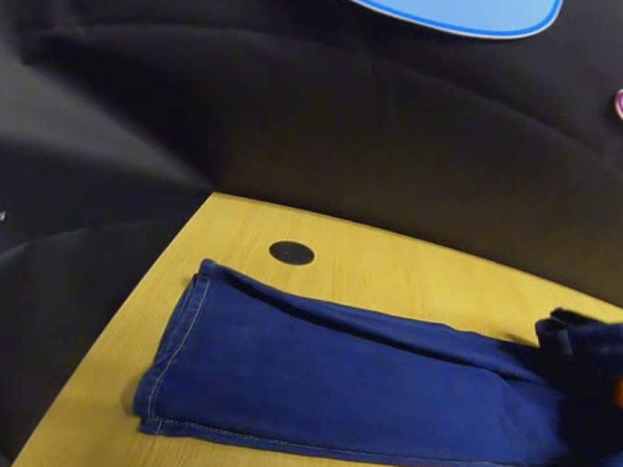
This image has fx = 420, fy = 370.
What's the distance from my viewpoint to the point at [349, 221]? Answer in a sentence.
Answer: The distance between the lens and the point at [349, 221] is 600mm.
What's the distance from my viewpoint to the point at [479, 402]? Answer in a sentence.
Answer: The distance between the lens and the point at [479, 402] is 327mm.
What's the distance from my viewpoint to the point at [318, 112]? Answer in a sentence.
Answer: The distance between the lens and the point at [318, 112] is 478mm.
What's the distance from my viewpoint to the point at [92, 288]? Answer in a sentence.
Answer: The distance between the lens and the point at [92, 288] is 516mm.
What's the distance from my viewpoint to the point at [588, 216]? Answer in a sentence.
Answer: The distance between the lens and the point at [588, 216] is 503mm.
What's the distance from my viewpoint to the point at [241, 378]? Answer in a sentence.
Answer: The distance between the lens and the point at [241, 378] is 296mm.
